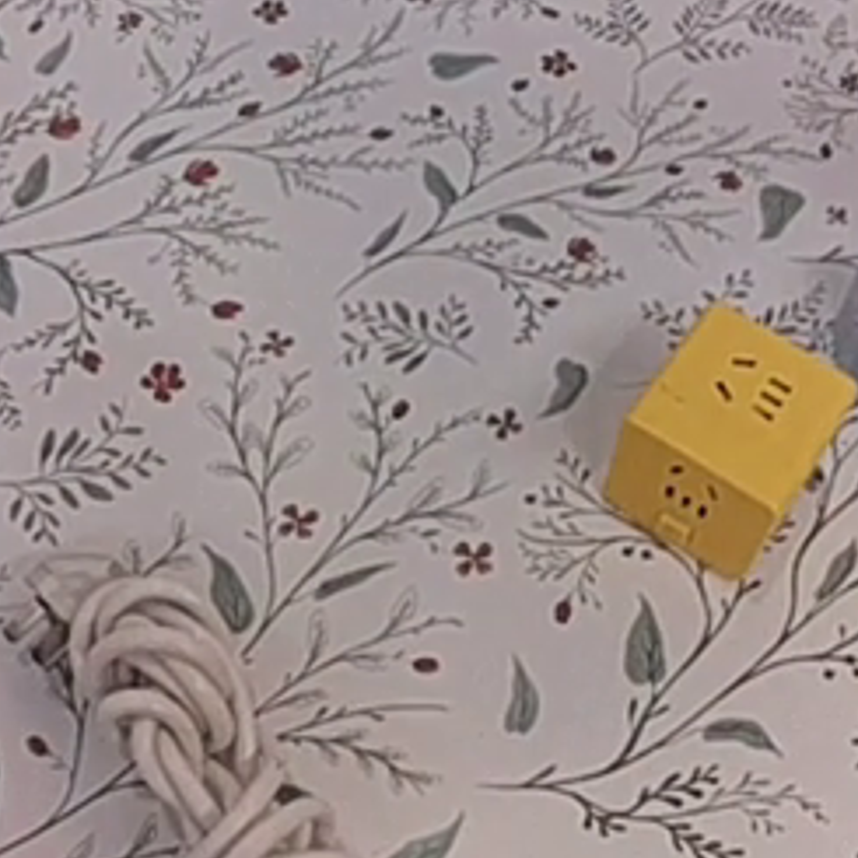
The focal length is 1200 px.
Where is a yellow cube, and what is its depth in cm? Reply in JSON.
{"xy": [723, 439], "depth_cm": 36.4}
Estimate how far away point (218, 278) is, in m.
0.474
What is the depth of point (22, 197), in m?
0.498
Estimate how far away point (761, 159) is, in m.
0.516
